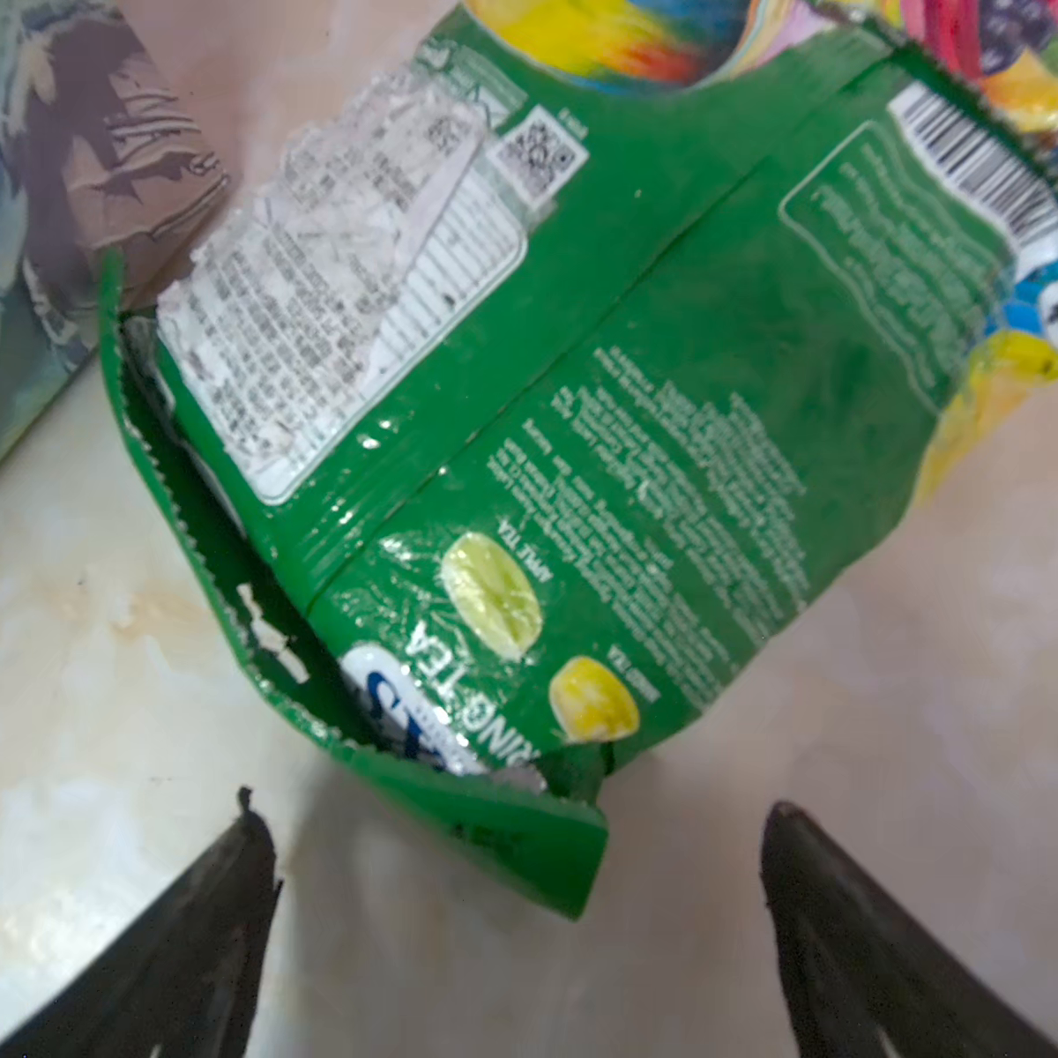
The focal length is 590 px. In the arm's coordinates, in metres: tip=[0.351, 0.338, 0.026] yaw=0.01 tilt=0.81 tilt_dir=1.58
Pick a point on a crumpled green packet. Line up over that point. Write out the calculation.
Crumpled green packet: at (564, 413)
Going straight down, the gripper lands at: (508, 839)
Gap right in the image ≈ 0.008 m
Gap up in the image ≈ 0.057 m
Image right, in the arm's axes = (cos(yaw), sin(yaw)) = (cos(0.01), sin(0.01)) = (1.000, 0.010)
Image up, in the arm's axes = (-sin(yaw), cos(yaw)) = (-0.010, 1.000)
Move = gap right × image right + gap up × image up = 0.008 × (1.000, 0.010) + 0.057 × (-0.010, 1.000) = (0.007, 0.057) m
Goal = tip + move = (0.351, 0.338) + (0.007, 0.057) = (0.358, 0.395) m
Distance to move = √(0.007² + 0.057²) = 0.057 m
Already lined up (within 0.02 m)? 0.057 ≥ 0.02, so no
